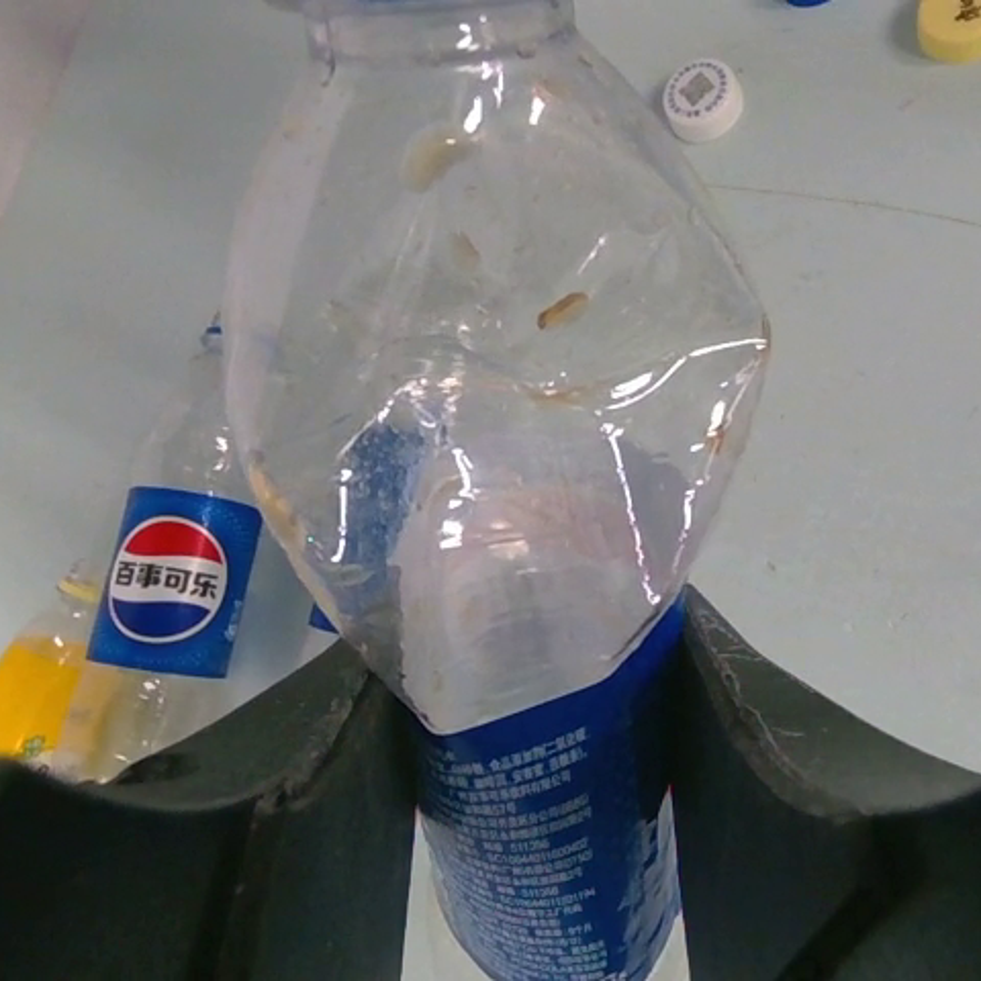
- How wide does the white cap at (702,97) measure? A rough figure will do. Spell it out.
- Three centimetres.
